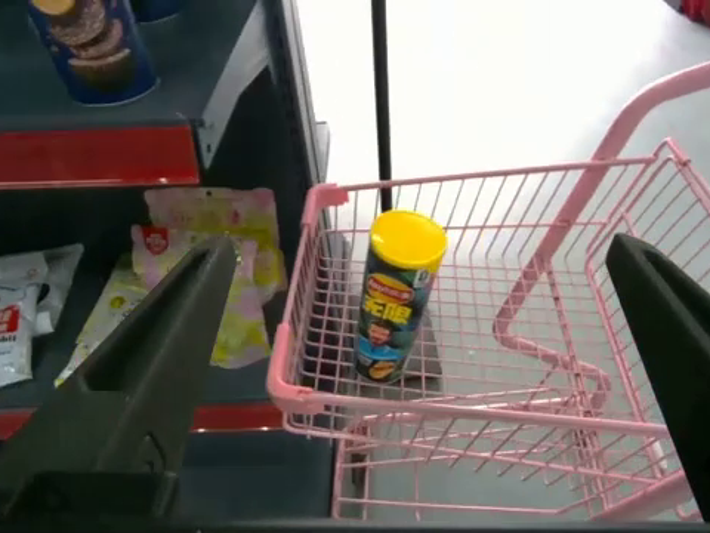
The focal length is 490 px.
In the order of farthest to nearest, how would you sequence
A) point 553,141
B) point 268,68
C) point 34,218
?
point 553,141 > point 34,218 > point 268,68

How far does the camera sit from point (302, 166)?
699mm

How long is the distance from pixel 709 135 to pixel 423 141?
1215 mm

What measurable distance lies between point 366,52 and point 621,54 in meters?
1.377

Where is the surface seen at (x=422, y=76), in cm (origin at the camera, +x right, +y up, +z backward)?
(34.3, 96.3, -244.9)

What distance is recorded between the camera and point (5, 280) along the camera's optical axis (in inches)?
30.75

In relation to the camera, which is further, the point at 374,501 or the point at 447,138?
the point at 447,138

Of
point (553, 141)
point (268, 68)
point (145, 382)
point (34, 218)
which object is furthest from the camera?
point (553, 141)

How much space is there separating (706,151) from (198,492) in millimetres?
2188

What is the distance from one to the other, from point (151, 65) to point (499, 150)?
1.821m

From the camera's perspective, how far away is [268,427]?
0.673 m

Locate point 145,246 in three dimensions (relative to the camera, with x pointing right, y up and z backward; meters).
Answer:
(-0.266, 0.025, -0.636)

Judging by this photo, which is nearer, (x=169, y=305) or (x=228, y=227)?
(x=169, y=305)

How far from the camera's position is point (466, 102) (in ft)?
7.447

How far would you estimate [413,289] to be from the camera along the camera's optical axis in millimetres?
442

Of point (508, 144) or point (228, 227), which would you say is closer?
point (228, 227)

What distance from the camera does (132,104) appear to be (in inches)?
14.60

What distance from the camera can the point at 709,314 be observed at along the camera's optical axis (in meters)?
0.089

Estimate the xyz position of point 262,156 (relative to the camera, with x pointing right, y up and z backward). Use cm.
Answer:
(-12.8, 15.4, -68.7)

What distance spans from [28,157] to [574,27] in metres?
3.130

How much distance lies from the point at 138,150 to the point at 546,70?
2542mm

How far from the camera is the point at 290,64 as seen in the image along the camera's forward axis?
61.1 cm

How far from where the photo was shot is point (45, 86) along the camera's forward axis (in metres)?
0.407
